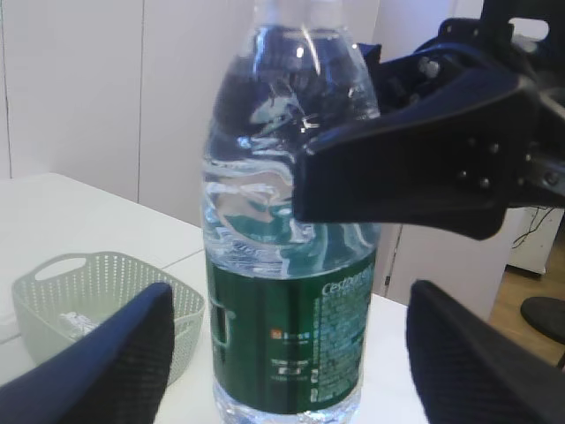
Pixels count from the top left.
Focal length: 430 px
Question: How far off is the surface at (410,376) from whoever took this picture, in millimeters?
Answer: From where the picture was taken, the surface at (410,376) is about 579 mm away.

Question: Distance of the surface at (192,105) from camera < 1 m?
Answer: No

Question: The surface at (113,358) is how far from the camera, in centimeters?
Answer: The surface at (113,358) lies at roughly 8.3 cm from the camera.

